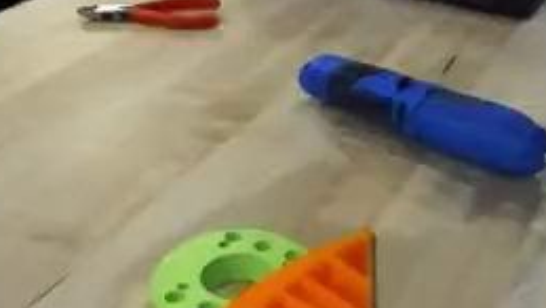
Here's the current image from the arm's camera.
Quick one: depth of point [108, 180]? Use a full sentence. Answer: Point [108, 180] is at a depth of 533 millimeters.
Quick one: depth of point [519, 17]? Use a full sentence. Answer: Point [519, 17] is at a depth of 782 millimeters.
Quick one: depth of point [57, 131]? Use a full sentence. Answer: Point [57, 131] is at a depth of 591 millimeters.
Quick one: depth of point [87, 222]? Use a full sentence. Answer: Point [87, 222] is at a depth of 490 millimeters.
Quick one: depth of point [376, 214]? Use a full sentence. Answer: Point [376, 214] is at a depth of 492 millimeters.
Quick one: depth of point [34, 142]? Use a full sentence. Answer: Point [34, 142] is at a depth of 577 millimeters.
